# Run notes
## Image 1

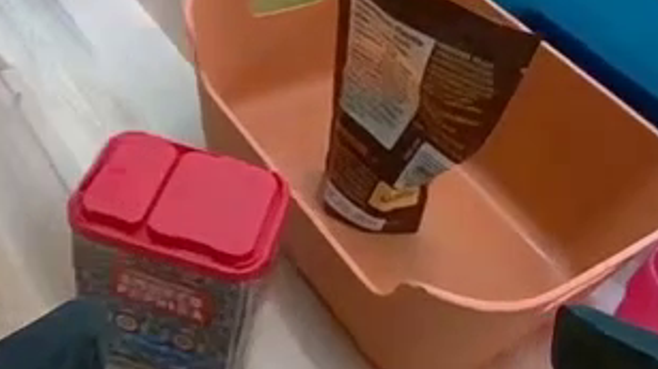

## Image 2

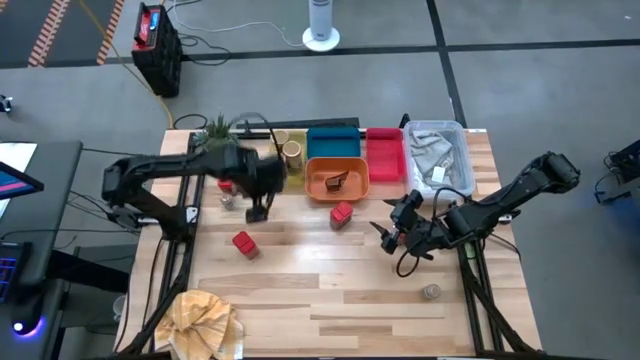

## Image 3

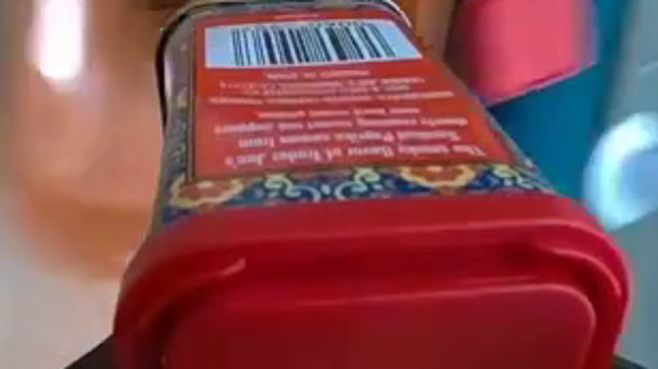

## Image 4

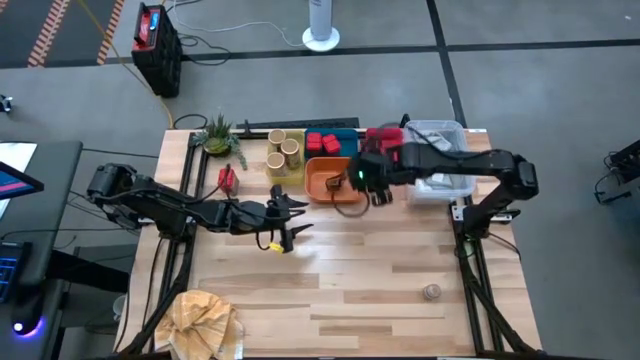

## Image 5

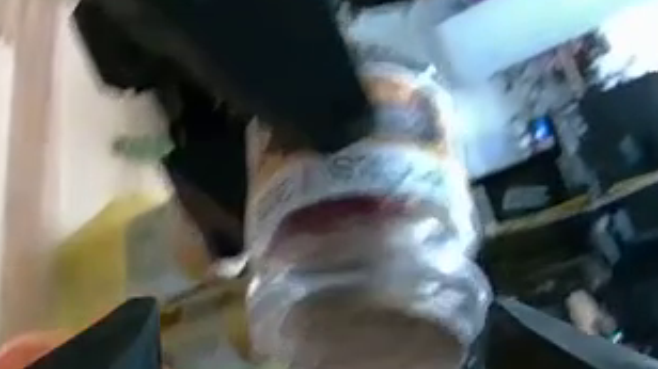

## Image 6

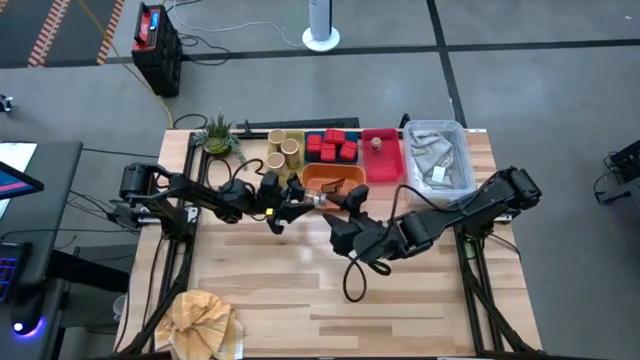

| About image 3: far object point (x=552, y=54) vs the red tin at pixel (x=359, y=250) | Point (x=552, y=54) |
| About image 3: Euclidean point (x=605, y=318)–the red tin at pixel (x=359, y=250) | 2.5 centimeters |
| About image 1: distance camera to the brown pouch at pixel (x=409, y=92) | 27.9 centimeters |
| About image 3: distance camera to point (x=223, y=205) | 6.5 centimeters |
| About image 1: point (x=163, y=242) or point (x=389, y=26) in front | Point (x=163, y=242) |
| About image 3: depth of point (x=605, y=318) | 6.8 centimeters |
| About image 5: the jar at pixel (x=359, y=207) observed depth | 12.8 centimeters |
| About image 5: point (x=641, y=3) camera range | 428.9 centimeters |
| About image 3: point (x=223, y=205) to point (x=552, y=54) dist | 24.1 centimeters |
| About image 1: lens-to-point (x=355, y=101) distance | 30.1 centimeters |
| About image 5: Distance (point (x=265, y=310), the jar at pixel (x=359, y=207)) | 2.5 centimeters |
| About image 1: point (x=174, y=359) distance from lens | 24.5 centimeters |
